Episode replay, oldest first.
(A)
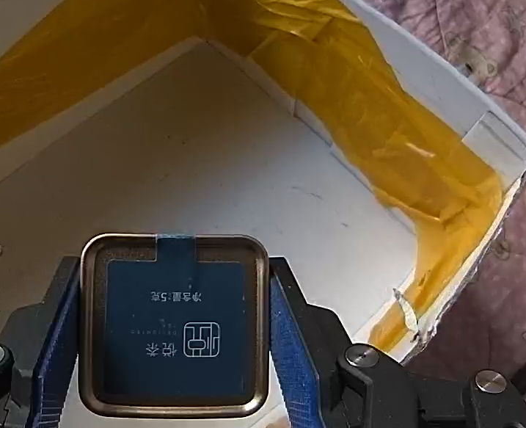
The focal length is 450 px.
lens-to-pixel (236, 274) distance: 11.3 cm
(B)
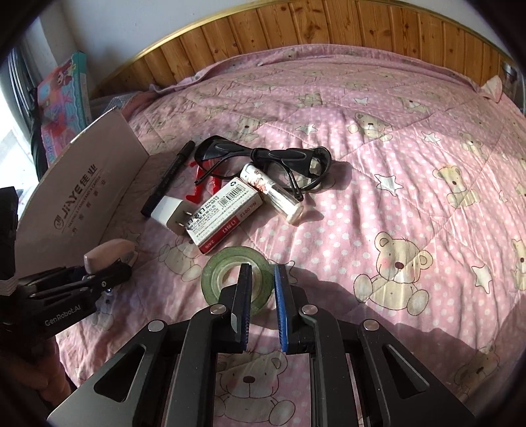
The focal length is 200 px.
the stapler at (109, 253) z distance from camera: 15.0 cm
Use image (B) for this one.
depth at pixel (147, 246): 19.1 cm
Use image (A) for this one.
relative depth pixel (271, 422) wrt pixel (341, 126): -3.9 cm
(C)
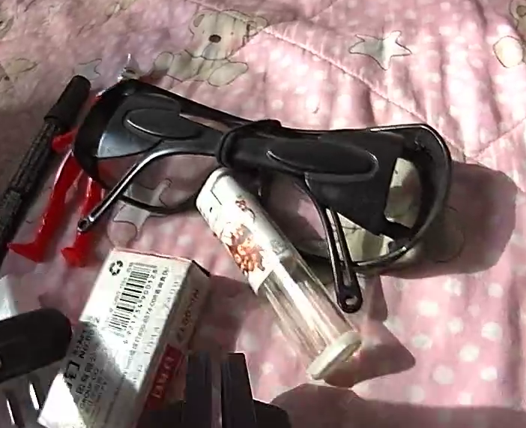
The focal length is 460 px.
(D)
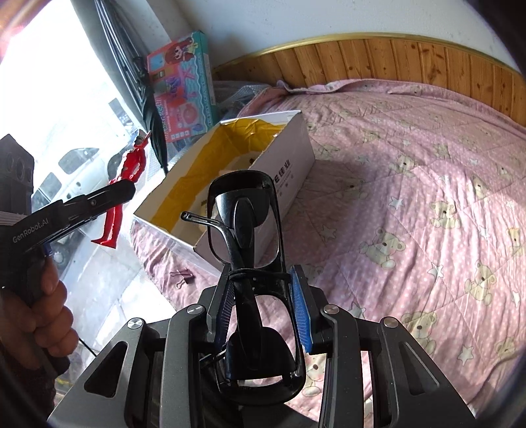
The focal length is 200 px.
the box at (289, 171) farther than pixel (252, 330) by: 22.7 cm
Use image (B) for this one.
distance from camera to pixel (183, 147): 27.2 cm
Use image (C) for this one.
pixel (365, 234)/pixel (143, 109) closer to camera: pixel (365, 234)
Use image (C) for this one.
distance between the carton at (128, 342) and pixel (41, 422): 4.4 cm
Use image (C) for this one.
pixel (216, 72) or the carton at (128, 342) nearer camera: the carton at (128, 342)
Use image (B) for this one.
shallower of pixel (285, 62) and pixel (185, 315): pixel (185, 315)
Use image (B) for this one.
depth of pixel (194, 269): 16.1 cm
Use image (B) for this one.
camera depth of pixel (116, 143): 24.3 cm
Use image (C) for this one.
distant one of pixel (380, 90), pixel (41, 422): pixel (380, 90)
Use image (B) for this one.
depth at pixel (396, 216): 13.9 cm
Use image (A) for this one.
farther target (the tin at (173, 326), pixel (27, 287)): pixel (27, 287)
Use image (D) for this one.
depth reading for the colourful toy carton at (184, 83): 66.2 cm
